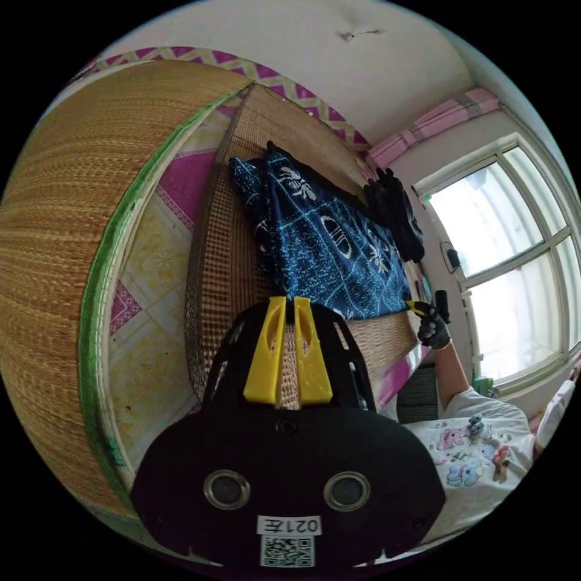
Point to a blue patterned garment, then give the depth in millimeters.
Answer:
[327, 242], 251 millimeters

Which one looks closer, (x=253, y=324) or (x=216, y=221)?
(x=253, y=324)

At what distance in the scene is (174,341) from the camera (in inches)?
5.07

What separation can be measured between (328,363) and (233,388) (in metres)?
0.043

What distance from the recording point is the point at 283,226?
20.1cm

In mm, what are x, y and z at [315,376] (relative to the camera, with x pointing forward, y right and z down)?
(69, 9, 34)

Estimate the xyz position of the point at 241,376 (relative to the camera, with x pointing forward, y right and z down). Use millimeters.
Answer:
(68, -22, 35)

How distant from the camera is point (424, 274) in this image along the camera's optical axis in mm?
1144

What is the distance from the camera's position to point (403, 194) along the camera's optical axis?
0.494 metres

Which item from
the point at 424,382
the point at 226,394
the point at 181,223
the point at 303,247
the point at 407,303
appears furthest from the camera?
the point at 424,382

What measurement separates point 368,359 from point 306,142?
0.744 metres

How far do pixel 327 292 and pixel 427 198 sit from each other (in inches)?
69.63

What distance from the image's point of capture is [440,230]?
108.4 cm

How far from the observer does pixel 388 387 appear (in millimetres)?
313

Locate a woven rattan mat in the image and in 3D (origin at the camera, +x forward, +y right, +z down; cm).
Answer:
(236, 242), at (18.9, -6.7, -6.3)

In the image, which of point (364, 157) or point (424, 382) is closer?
point (424, 382)

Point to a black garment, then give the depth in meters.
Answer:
(393, 212), 0.561 meters

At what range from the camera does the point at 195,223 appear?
6.66 inches

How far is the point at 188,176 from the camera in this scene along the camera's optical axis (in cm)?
17.6

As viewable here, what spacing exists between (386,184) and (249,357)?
763 millimetres
